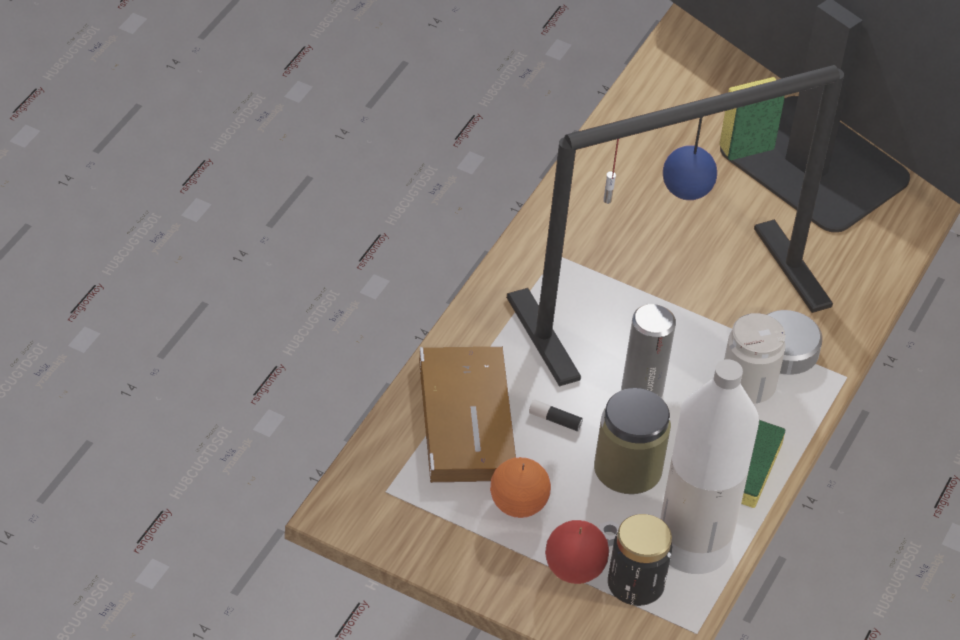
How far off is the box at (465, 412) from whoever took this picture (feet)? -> 10.8 ft, roughly.
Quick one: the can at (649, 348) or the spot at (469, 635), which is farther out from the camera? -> The more distant is the spot at (469, 635).
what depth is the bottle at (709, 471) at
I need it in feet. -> I'd say 10.0 ft.
